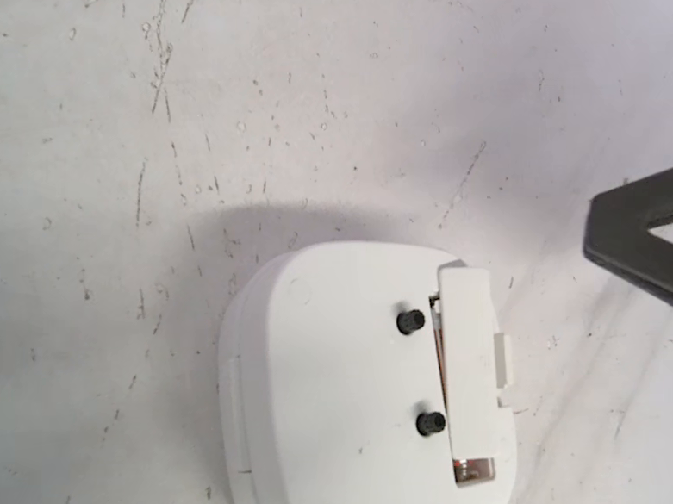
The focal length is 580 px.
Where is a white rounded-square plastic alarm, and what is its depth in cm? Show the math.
Location: (364, 352)
Edges: (221, 411), (499, 397)
Span in pixels = √((499 − 221)² + (411 − 397)²) = 278 px
Actual span ≈ 8.9 cm
Distance from the camera = focal length × actual span / span in pixels = 580 × 8.9 / 278 = 18.6 cm
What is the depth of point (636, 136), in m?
0.346
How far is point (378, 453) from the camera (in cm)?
16.6
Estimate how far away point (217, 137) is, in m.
0.199
